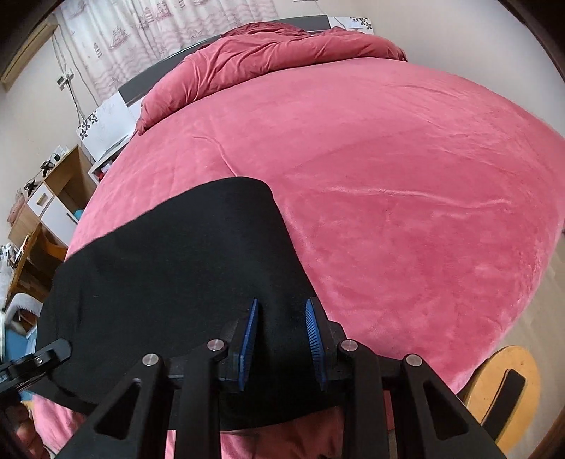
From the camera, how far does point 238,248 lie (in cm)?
15.0

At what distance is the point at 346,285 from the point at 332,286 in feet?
0.035

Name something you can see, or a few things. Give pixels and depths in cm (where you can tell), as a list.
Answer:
- rumpled red duvet [275, 53]
- pants [169, 268]: 16.1 cm
- wooden stool [509, 388]
- pink cover [405, 194]: 19.0 cm

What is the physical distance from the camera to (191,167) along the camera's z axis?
1.071ft

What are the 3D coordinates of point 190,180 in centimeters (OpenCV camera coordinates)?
(-13.8, -9.8, 29.9)

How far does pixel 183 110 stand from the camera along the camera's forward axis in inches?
30.25

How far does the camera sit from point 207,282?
146 mm

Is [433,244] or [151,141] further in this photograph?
[151,141]

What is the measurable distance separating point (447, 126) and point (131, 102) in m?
1.999

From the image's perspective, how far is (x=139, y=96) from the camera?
45.46 inches

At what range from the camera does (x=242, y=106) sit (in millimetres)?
493

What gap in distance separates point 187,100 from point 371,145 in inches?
39.61

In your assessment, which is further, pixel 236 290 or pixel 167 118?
pixel 167 118

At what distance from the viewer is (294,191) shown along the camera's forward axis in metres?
0.229

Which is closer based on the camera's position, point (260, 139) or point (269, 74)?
point (260, 139)

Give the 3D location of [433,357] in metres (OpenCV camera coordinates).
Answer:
(0.105, 0.077, 0.107)

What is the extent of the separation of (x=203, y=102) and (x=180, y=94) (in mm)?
213

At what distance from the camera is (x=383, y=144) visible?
0.808 feet
